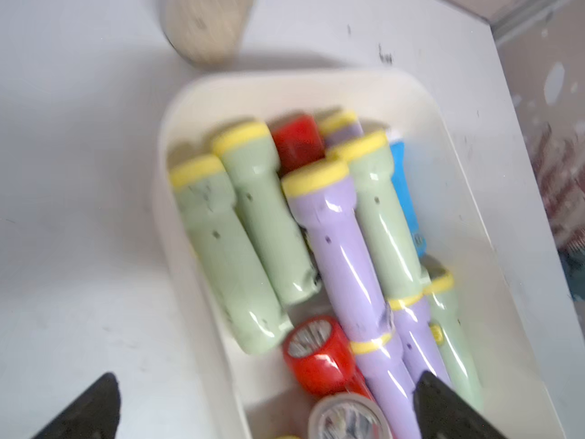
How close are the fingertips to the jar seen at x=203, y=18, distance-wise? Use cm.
21.8
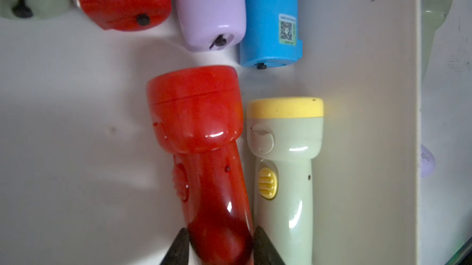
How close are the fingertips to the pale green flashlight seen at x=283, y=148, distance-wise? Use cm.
5.4
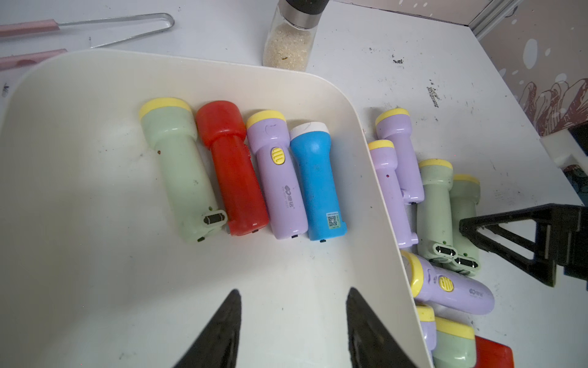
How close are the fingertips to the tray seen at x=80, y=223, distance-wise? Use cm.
19.4
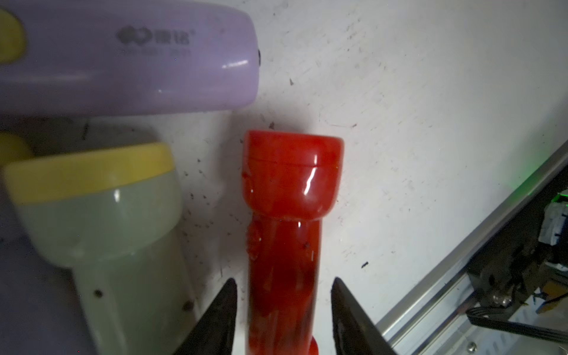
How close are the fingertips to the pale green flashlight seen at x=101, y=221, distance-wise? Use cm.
7.5
